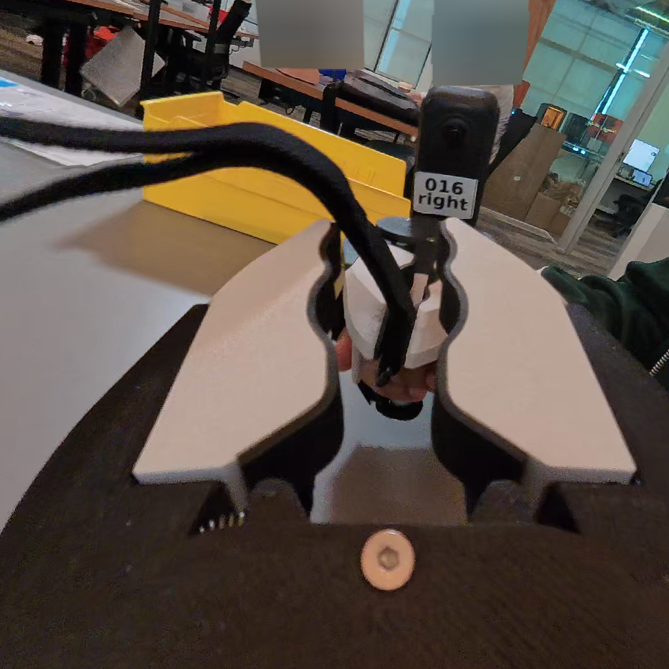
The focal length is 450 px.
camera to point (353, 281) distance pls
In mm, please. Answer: 191 millimeters
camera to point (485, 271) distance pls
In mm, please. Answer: 98 millimeters
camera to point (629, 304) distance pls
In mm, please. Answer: 363 millimeters
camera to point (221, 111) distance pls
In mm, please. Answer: 602 millimeters
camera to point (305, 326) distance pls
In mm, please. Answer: 90 millimeters
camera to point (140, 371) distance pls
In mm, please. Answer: 86 millimeters
